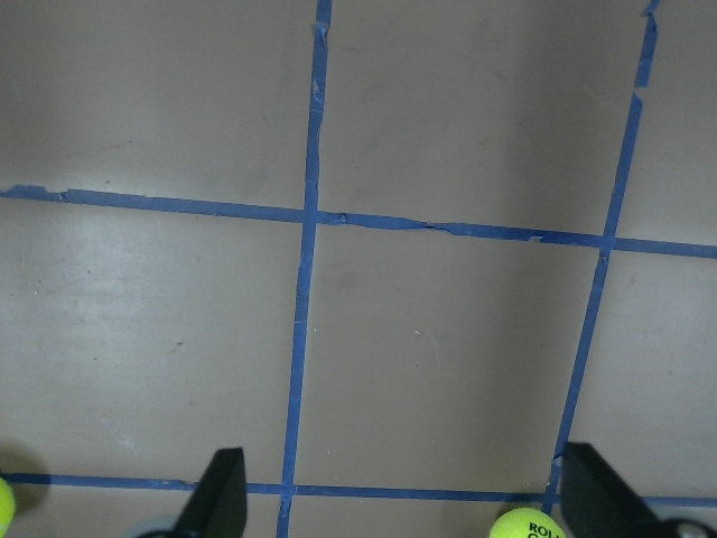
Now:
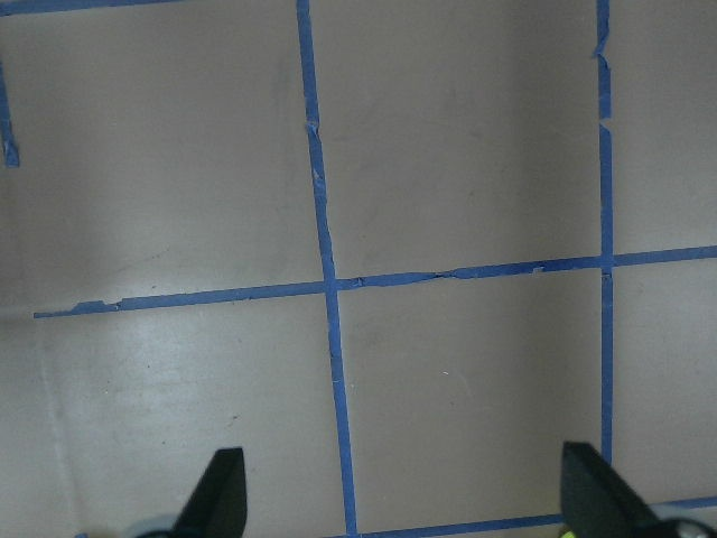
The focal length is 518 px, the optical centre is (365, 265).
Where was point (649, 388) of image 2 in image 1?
[619, 381]
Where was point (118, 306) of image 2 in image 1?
[62, 197]
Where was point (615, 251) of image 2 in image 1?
[618, 234]
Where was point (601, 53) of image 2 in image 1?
[652, 12]
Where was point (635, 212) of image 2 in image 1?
[648, 196]
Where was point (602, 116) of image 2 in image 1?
[638, 83]
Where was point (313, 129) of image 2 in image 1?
[321, 32]
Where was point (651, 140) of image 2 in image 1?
[681, 121]
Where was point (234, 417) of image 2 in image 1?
[179, 343]
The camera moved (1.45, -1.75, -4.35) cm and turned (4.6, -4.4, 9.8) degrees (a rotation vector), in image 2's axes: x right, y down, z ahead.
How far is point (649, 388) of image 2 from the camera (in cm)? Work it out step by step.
Match in image 1: (619, 381)
Lens distortion: small
Without the rotation = (619, 381) rotated by (-4.6, 4.4, -9.8) degrees = (697, 380)
Parallax in x = 697 - 649 = 48 px
Pixels from centre = 697 - 365 = 332 px
Depth = (focal length * move right - pixels from centre * move ahead) / parallax = (518 * 1.45 - 332 * (-4.35)) / 48 = (751.1 - (-1444.2)) / 48 = 2195.3 / 48 = 45.7 cm
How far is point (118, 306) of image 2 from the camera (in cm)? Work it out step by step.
Match in image 1: (62, 197)
Lens distortion: small
Without the rotation = (62, 197) rotated by (-4.6, 4.4, -9.8) degrees = (111, 287)
Parallax in y = 287 - 306 = -19 px
Pixels from centre = 287 - 265 = 22 px
Depth = (focal length * move down - pixels from centre * move ahead) / parallax = (518 * (-1.75) - 22 * (-4.35)) / (-19) = (-906.5 - (-95.7)) / (-19) = -810.8 / (-19) = 42.7 cm
